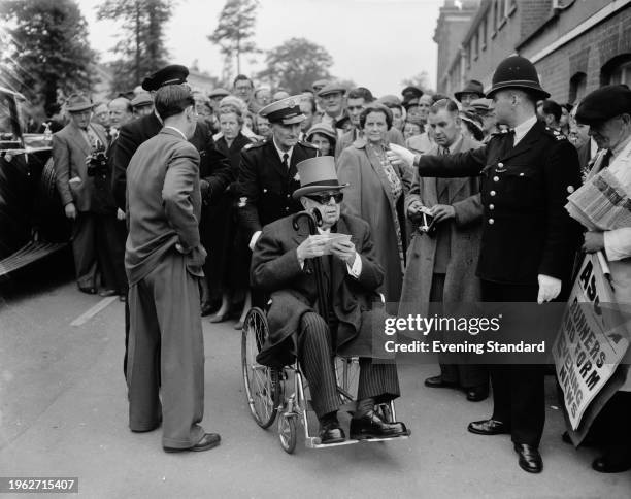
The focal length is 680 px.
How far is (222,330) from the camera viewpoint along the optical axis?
267 inches

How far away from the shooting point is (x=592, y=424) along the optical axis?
159 inches

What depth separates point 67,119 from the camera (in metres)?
11.9

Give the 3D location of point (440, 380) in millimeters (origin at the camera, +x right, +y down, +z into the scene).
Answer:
(990, 1039, 5391)

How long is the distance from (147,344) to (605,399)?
2.75 metres

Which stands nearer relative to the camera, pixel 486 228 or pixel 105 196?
pixel 486 228

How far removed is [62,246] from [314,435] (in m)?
5.30

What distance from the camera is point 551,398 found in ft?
16.9

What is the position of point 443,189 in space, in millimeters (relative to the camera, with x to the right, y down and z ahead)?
(1004, -472, 5336)

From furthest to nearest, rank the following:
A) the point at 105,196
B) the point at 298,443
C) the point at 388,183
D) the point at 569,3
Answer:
1. the point at 569,3
2. the point at 105,196
3. the point at 388,183
4. the point at 298,443

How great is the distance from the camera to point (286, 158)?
5.69m

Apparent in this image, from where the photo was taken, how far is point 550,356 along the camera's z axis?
439 cm

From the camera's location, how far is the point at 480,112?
262 inches

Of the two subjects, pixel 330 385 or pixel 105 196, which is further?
pixel 105 196

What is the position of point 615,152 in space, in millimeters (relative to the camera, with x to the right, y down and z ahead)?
(1711, -557, 3896)

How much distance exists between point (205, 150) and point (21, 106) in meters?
3.90

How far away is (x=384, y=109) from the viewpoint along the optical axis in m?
5.78

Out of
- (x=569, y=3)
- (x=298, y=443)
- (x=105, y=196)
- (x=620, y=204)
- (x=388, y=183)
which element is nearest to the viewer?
(x=620, y=204)

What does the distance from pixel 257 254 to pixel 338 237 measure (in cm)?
61

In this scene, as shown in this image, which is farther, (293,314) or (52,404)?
(52,404)

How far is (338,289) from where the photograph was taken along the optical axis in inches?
168

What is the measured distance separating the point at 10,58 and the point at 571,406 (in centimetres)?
835

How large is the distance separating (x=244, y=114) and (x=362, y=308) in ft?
13.4
